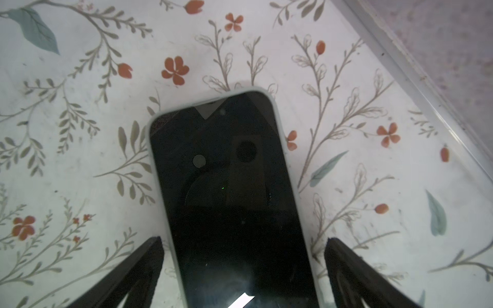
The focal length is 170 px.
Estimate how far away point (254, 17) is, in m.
0.11
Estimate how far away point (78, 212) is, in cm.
10.5
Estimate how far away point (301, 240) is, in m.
0.10
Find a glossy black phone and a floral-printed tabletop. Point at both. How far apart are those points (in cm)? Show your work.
Glossy black phone: at (224, 173), depth ~ 10.2 cm
Floral-printed tabletop: at (79, 160), depth ~ 10.6 cm
Offset across the image ~ 9.0 cm
Depth offset = 10.6 - 10.2 = 0.4 cm
Straight-line distance = sqrt(offset across the image**2 + depth offset**2) = sqrt(9.0**2 + 0.4**2) = 9.0 cm
